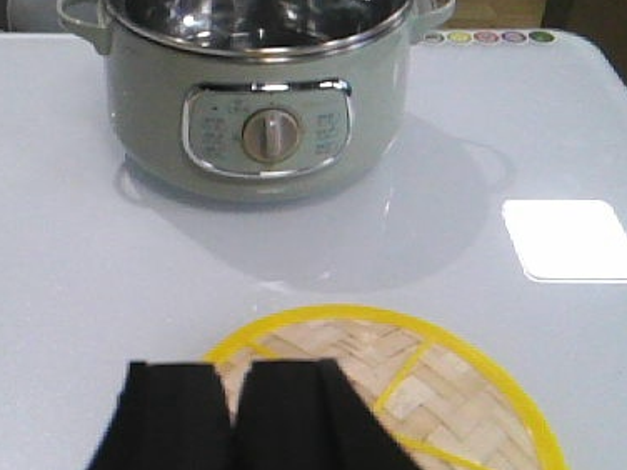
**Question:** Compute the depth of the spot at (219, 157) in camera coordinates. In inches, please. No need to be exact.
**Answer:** 23 inches

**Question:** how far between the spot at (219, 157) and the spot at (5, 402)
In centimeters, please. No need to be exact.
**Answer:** 22 centimeters

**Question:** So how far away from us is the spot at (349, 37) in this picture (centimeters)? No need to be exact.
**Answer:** 56 centimeters

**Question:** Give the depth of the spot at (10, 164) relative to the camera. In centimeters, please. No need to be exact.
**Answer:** 66 centimeters

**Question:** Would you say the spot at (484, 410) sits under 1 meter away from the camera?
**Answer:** yes

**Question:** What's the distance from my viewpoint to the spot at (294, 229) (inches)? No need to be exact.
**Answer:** 25 inches

